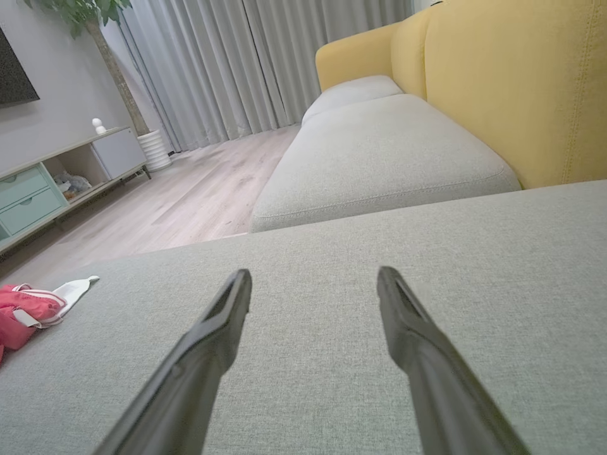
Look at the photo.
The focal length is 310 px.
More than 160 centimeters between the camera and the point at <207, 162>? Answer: Yes
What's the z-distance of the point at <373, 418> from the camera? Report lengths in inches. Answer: 7.8 inches
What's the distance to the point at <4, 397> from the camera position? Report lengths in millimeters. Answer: 310 millimeters
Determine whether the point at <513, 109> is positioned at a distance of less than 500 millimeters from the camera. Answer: No
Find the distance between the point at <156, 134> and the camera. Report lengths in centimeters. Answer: 329.3 centimeters
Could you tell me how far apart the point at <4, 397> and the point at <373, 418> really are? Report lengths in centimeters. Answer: 38.7 centimeters
